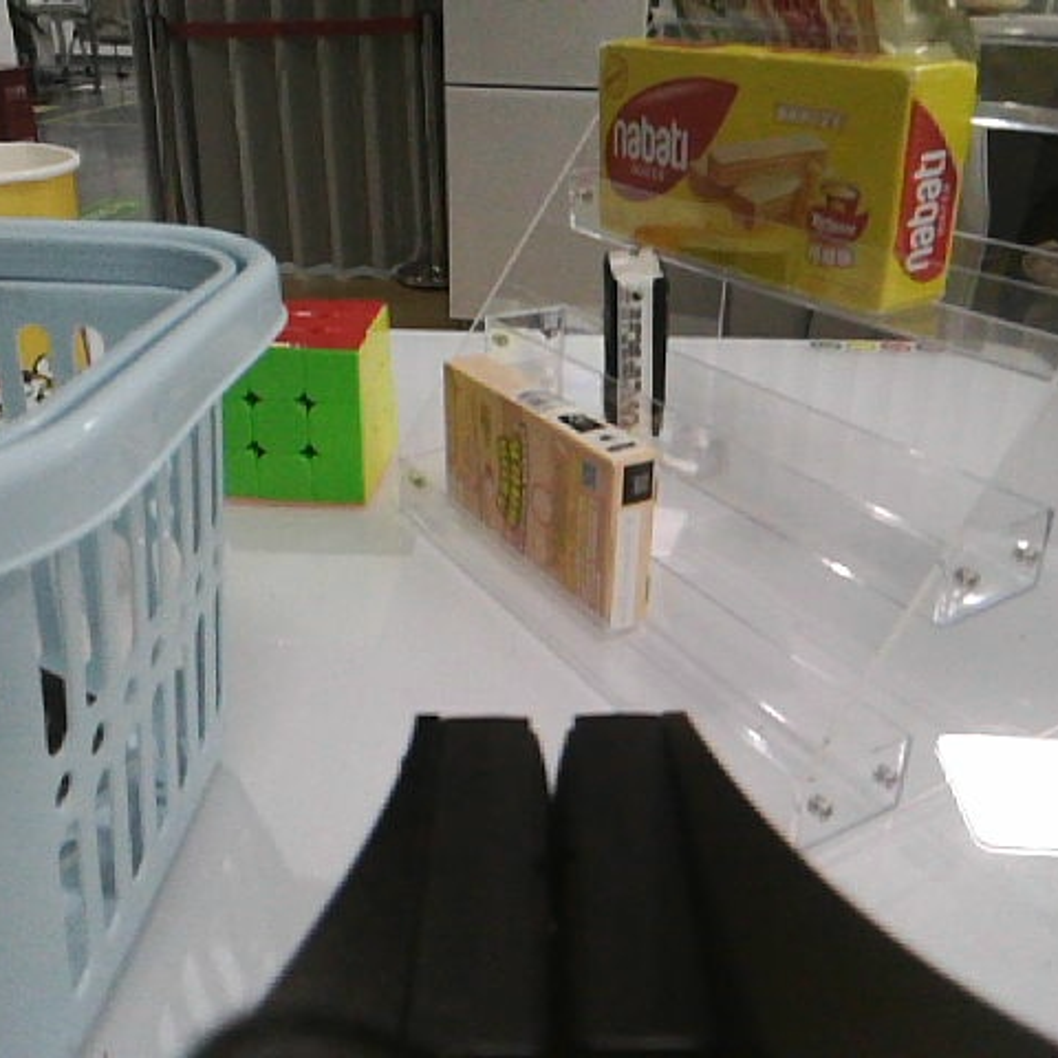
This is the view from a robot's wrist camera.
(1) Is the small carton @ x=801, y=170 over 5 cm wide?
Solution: yes
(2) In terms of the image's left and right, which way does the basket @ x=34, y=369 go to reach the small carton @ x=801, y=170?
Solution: right
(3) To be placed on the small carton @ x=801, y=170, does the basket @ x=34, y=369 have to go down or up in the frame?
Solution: up
